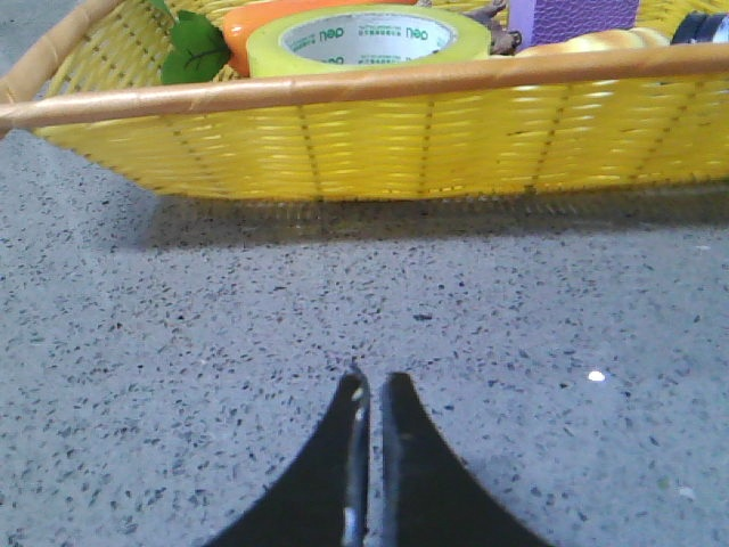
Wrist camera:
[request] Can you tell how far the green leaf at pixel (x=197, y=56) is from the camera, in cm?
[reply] 33.1
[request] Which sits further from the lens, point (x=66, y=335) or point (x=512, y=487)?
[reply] point (x=66, y=335)
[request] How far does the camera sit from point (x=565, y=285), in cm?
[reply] 20.5
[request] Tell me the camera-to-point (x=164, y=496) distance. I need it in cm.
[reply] 14.9
